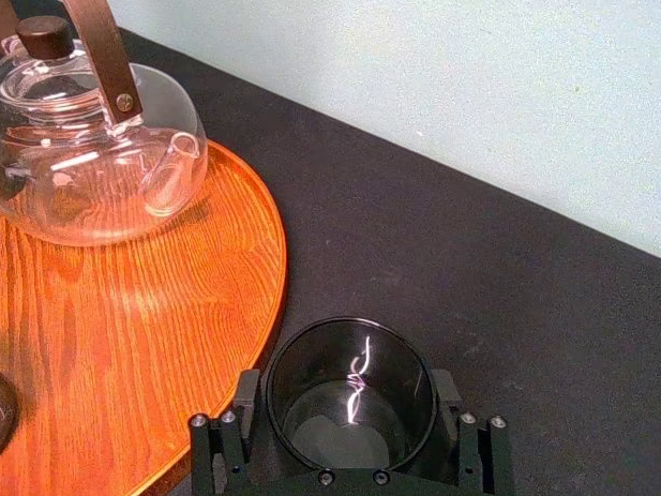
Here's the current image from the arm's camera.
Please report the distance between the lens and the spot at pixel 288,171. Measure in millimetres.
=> 347 mm.
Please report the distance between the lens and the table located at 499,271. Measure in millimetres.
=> 274 mm.
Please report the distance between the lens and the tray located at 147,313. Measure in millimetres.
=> 249 mm.
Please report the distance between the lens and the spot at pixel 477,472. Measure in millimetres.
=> 135 mm.
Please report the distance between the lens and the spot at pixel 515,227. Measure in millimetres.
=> 301 mm.
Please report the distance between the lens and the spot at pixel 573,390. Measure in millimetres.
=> 218 mm.
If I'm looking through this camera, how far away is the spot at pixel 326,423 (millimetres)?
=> 192 mm.
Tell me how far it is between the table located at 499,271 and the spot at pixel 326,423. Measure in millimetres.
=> 153 mm.
